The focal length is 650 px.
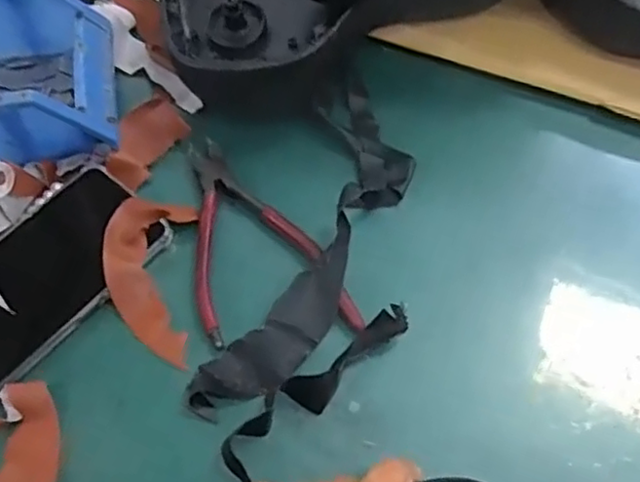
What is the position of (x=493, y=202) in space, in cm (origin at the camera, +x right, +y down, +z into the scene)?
(11.4, -2.4, 44.3)

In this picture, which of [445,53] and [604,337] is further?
[445,53]

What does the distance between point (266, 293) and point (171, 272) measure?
0.201ft

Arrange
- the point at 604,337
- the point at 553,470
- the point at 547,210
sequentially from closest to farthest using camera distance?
the point at 553,470
the point at 604,337
the point at 547,210

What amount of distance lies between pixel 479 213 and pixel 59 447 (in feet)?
0.979

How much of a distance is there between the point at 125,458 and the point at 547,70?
0.389m

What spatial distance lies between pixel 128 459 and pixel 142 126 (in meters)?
0.228

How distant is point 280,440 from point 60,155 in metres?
0.246

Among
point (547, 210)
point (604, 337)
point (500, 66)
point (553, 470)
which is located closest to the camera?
point (553, 470)

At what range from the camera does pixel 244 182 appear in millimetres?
435

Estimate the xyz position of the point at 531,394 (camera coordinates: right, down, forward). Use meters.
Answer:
(0.120, 0.088, 0.373)

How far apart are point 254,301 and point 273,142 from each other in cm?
12.0

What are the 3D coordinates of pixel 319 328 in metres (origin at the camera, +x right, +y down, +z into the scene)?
(-0.001, 0.053, 0.389)

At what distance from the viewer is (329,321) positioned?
1.281 feet

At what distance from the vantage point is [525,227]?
435mm

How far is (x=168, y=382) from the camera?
364mm

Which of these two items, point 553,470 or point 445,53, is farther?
point 445,53

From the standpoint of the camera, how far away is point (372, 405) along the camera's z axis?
368mm

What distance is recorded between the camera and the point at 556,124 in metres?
0.475

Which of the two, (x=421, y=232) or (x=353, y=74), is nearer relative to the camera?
(x=421, y=232)

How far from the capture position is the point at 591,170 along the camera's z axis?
458 mm

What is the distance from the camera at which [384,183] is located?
438 millimetres

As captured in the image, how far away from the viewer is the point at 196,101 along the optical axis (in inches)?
18.83
